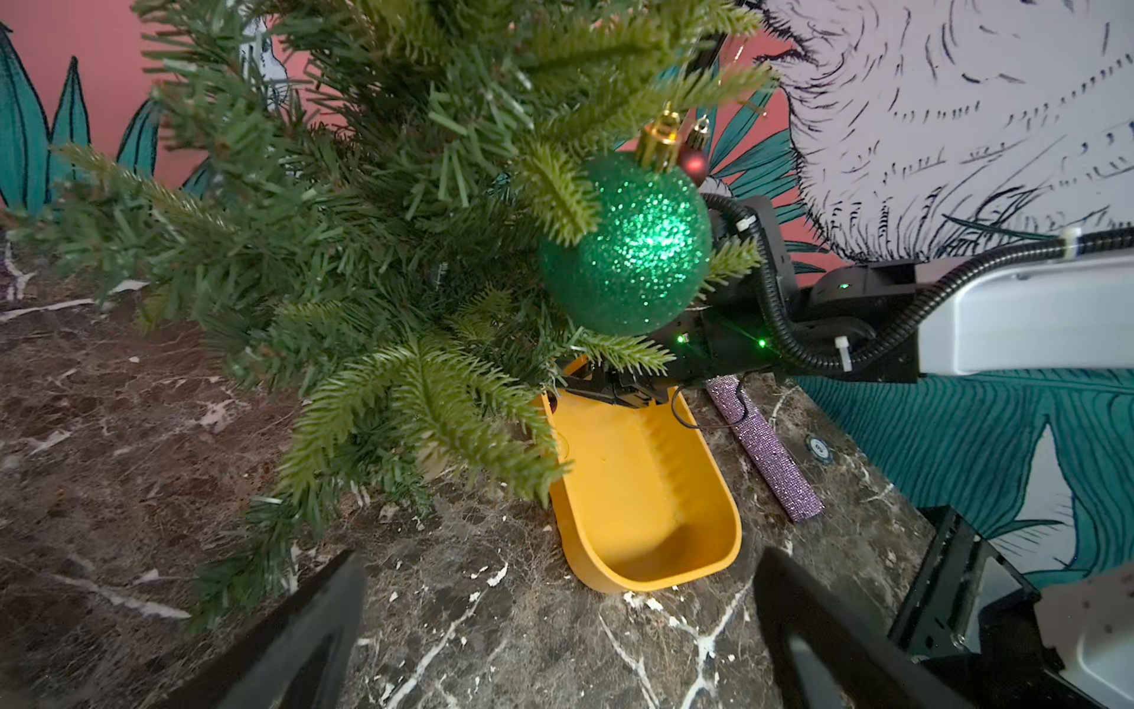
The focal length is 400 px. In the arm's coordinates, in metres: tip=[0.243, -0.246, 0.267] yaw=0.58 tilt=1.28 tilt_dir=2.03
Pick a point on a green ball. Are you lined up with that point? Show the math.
Green ball: at (623, 282)
Going straight down, the gripper lands at: (425, 697)
Error right in the picture ≈ 0.007 m
Error up in the picture ≈ 0.062 m
Picture right, in the arm's axes = (cos(yaw), sin(yaw)) = (cos(0.58), sin(0.58)) = (0.836, 0.548)
Picture up, in the arm's axes = (-sin(yaw), cos(yaw)) = (-0.548, 0.836)
Move = error right × picture right + error up × picture up = 0.007 × (0.836, 0.548) + 0.062 × (-0.548, 0.836) = (-0.028, 0.056) m
Goal = tip + move = (0.243, -0.246) + (-0.028, 0.056) = (0.215, -0.190) m
Distance to move = √((-0.028)² + 0.056²) = 0.063 m
Lined up (within 0.02 m)? 0.063 ≥ 0.02, so no
